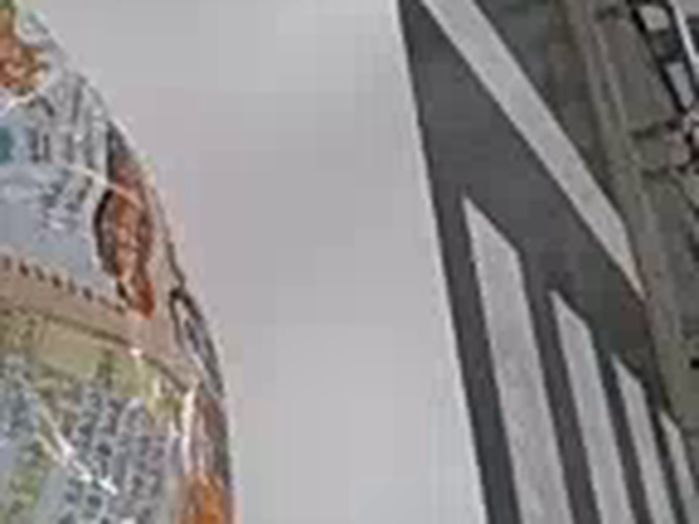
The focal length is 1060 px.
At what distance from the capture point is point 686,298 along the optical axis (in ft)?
24.107

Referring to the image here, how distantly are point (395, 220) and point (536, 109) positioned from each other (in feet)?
16.404

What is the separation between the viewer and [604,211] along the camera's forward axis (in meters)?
6.307

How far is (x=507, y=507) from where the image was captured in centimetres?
301.4

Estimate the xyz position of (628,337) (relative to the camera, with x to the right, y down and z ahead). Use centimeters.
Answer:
(148.5, 39.6, 575.4)

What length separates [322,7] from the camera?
574 mm

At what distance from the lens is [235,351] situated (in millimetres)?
374

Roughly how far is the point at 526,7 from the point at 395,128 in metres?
5.809

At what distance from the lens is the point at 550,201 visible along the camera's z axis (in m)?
4.998

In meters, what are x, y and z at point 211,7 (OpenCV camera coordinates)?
(-0.059, -0.109, 0.444)

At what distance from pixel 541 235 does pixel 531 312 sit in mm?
644

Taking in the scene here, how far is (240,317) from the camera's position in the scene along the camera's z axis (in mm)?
384

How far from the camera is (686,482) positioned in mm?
5826

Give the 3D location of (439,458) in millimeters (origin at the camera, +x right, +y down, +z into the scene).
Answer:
(43, 95, 525)

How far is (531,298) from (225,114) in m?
3.718

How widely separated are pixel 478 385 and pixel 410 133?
8.306 feet

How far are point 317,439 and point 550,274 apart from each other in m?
4.179

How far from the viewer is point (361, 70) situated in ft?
1.958
